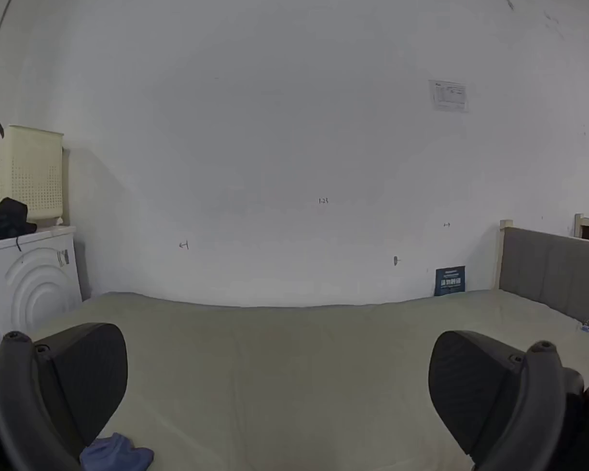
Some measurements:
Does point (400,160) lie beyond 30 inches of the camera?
yes

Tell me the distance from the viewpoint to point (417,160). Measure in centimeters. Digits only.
115.2

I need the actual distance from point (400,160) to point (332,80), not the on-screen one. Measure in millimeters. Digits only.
481

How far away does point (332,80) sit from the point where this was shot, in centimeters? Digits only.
109.7

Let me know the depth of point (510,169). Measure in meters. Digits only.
1.157

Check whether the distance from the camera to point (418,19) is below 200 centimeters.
yes

